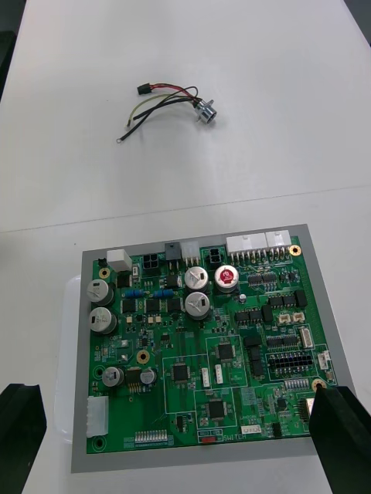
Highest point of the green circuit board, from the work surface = 0.152 meters
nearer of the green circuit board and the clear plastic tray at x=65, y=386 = The green circuit board
